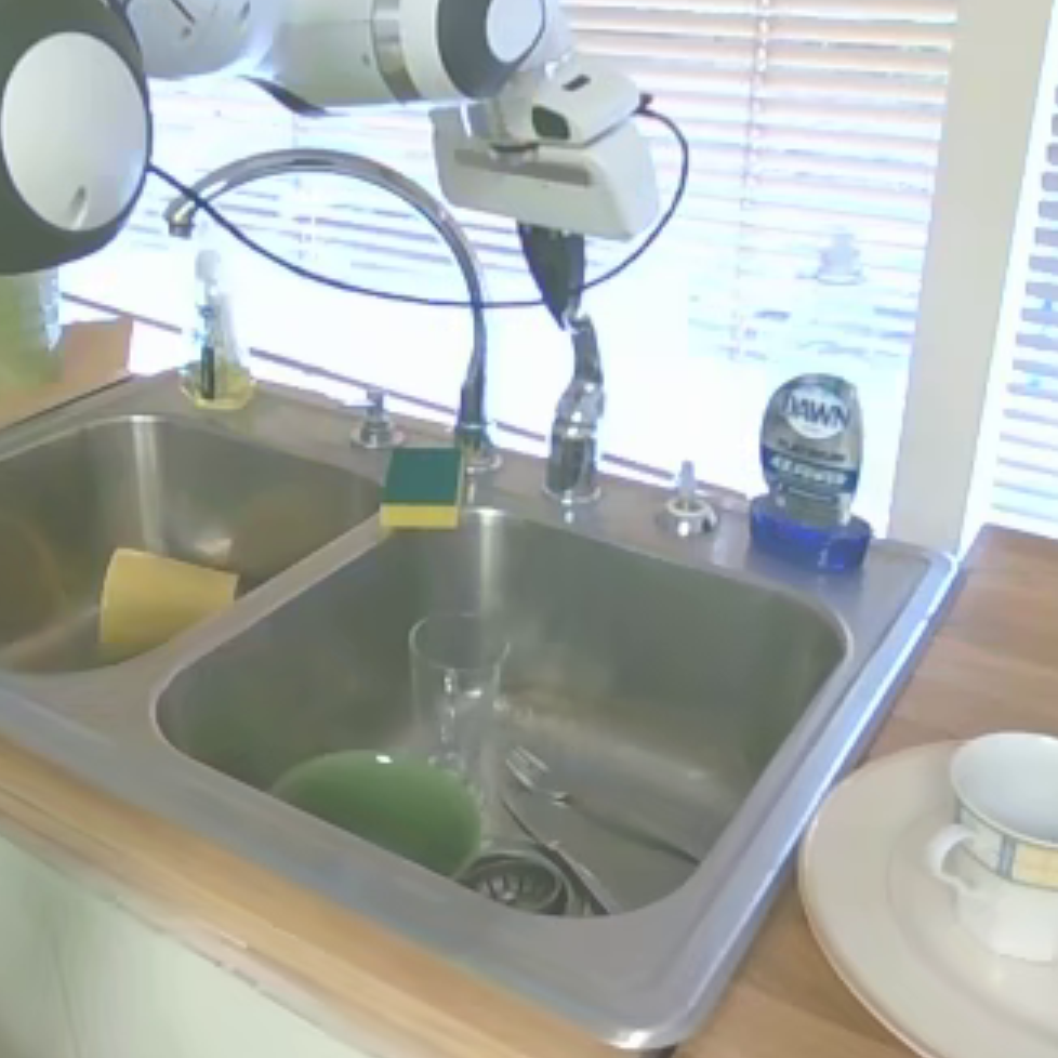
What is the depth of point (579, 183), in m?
0.883
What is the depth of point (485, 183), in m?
0.961
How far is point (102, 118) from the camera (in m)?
0.449
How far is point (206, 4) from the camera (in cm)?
56.1
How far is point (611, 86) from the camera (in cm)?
85.4
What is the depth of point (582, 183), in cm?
88.0
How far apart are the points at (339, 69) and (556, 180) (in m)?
0.185
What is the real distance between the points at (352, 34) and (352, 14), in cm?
1.1
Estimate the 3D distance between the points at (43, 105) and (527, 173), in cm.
53.8
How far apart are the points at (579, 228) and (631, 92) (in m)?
0.101
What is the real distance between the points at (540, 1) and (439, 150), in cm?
19.7
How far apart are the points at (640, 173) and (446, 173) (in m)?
0.186
